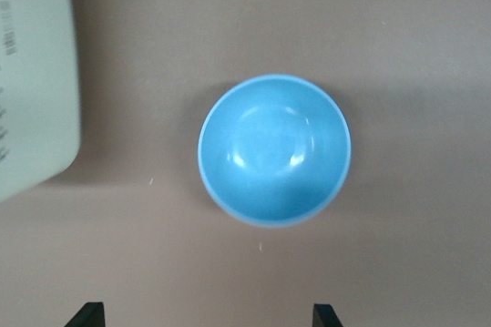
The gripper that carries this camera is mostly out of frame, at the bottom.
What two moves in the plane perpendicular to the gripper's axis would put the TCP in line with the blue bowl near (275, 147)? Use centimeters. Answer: The alignment correction needed for the blue bowl near (275, 147) in gripper coordinates is 5.5 centimeters to the right and 9.0 centimeters up.
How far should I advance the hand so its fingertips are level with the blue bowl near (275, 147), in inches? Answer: Roughly 7.7 inches ahead of the tips.
